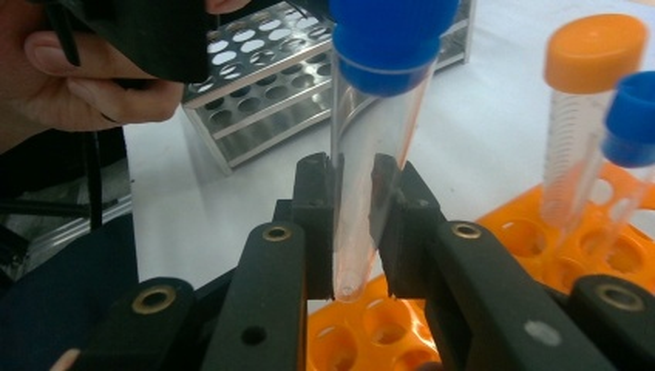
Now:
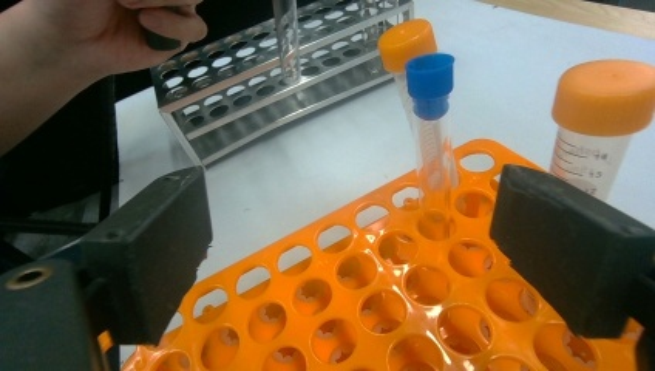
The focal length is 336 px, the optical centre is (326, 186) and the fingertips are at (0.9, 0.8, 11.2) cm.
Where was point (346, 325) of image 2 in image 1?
out of view
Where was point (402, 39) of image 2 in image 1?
[600, 47]
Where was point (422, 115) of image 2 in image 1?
[616, 156]
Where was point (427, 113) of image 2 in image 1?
[626, 157]
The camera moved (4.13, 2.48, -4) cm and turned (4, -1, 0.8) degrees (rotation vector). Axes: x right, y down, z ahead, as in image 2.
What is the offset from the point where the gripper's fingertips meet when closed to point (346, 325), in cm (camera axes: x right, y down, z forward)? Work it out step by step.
In image 1: out of view, so can't triangulate
Depth by eye: about 13.9 cm
Right of the camera = (x - centre x) * depth / focal length = (346 - 326) * 13.9 / 336 = 0.8 cm
Down from the camera = (y - centre y) * depth / focal length = (325 - 186) * 13.9 / 336 = 5.8 cm
Offset = (right, down, depth) - fingertips = (0.8, 5.8, 13.9) - (0.9, 0.8, 11.2) = (-0.1, 5.0, 2.7) cm
If I closed now, would that point be between the fingertips? no
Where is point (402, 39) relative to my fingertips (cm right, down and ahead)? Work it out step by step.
In image 1: (600, 47)
Lens distortion: small
Without the rotation = (600, 47) rotated by (-4, 1, -0.8) degrees = (601, 68)
Disparity in x = 601 - 402 = 199 px
Pixels from centre = 601 - 326 = 275 px
Depth = (focal length * move right - pixels from centre * move ahead) / disparity = (336 * 4.13 - 275 * (-4)) / 199 = (1387.68 - (-1100)) / 199 = 2487.68 / 199 = 12.5 cm
Right of the camera = (x - centre x) * depth / focal length = (402 - 326) * 12.5 / 336 = 2.8 cm
Down from the camera = (y - centre y) * depth / focal length = (39 - 186) * 12.5 / 336 = -5.5 cm
Offset = (right, down, depth) - fingertips = (2.8, -5.5, 12.5) - (0.9, 0.8, 11.2) = (1.9, -6.3, 1.3) cm
If I closed now, would that point be between the fingertips? no
